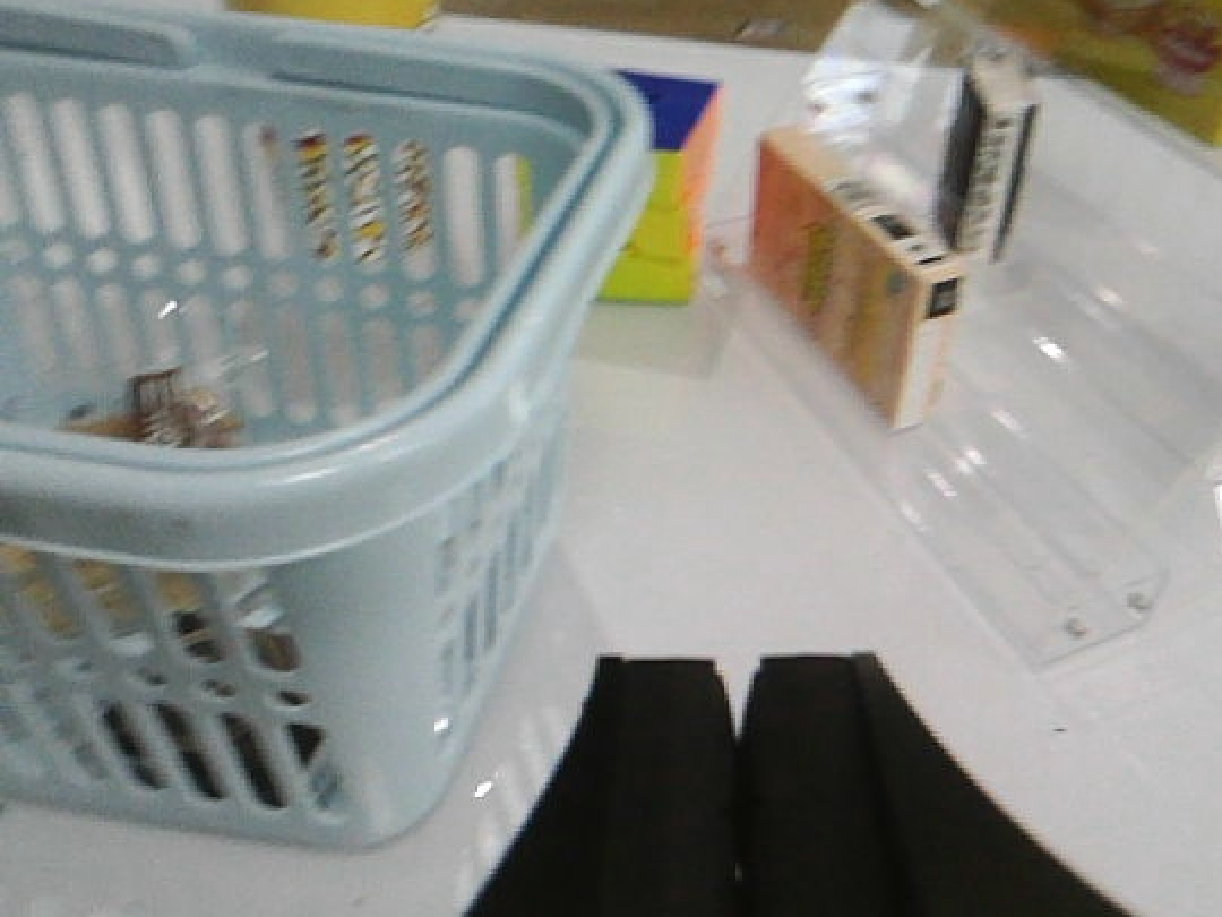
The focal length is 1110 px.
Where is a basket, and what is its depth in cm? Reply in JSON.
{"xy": [354, 227], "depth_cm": 41.8}
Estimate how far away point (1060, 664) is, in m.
0.426
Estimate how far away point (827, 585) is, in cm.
45.3
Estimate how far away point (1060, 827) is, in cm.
37.4
